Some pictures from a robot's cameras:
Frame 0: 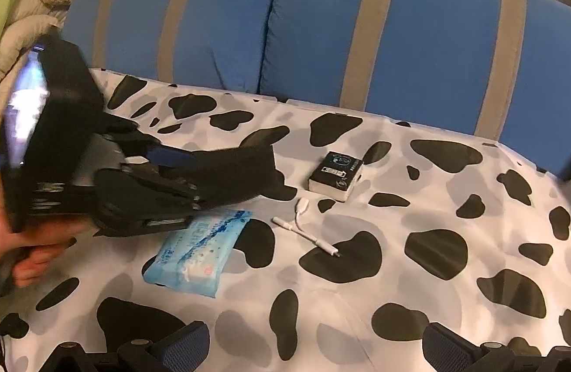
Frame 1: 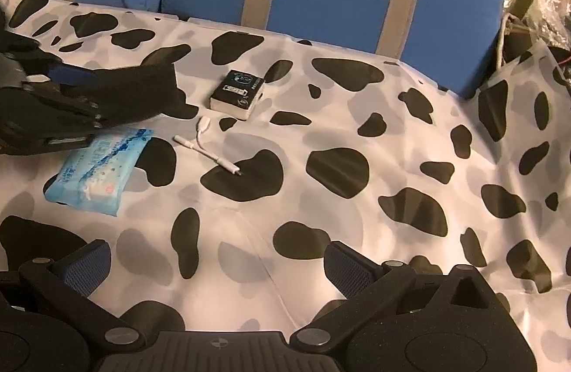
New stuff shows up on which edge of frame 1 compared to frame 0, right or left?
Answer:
right
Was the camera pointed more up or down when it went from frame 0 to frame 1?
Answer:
down
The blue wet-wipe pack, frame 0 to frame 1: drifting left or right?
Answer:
left
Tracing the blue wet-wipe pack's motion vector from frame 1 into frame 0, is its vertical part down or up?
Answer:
down
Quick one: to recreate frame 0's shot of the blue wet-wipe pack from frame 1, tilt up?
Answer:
yes
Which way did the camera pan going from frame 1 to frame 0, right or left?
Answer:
left
